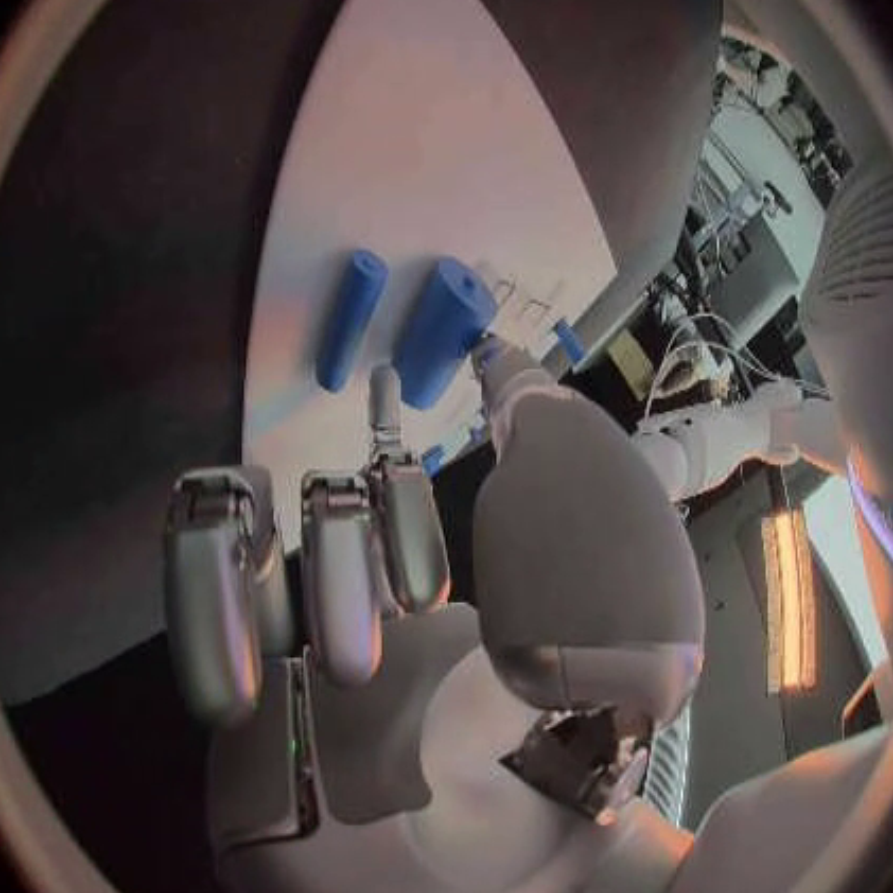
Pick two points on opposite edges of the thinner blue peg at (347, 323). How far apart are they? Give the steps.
Actual size ≈ 5.0 cm
Edges: (323, 389), (372, 256)
Size in the image = √((372 − 323)² + (389 − 256)²) = 142 px
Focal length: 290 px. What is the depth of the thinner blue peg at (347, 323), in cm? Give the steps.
Distance from the camera = focal length × actual size ÷ size in the image = 290 × 5.0 ÷ 142 = 10.2 cm
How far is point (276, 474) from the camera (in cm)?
16.5
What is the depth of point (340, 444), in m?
0.195
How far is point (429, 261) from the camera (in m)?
0.121
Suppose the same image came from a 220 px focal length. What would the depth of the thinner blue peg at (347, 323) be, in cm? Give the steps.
Distance from the camera = focal length × actual size ÷ size in the image = 220 × 5.0 ÷ 142 = 7.7 cm
